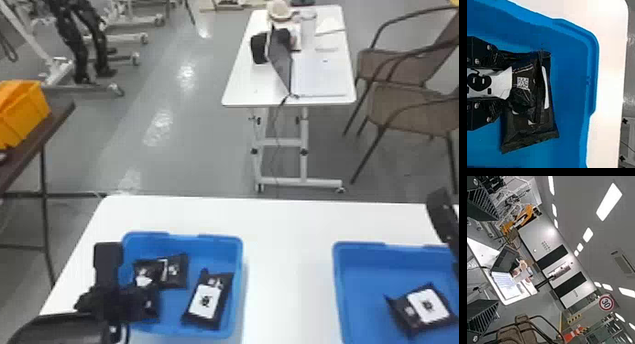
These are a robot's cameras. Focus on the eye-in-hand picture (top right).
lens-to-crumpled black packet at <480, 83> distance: 15.2 cm
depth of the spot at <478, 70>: 15.4 cm
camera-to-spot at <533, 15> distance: 18.0 cm
